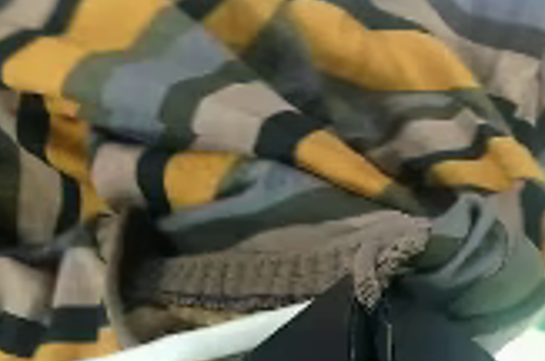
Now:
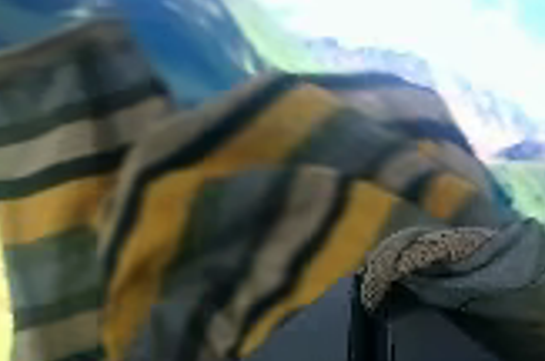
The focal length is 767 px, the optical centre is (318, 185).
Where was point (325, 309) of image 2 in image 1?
on the gripper
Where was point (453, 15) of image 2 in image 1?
out of view
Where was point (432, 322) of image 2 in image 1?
on the gripper
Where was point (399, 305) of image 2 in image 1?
on the gripper
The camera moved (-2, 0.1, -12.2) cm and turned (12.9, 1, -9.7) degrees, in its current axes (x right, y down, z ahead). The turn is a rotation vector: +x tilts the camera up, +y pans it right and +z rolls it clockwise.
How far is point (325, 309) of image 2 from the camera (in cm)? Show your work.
Same point in image 1: it moves with the camera, so can't triangulate
Depth by eye ~ 14.3 cm
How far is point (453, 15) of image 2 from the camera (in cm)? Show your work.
Same point in image 1: out of view, so can't triangulate
Depth by eye ~ 61.4 cm
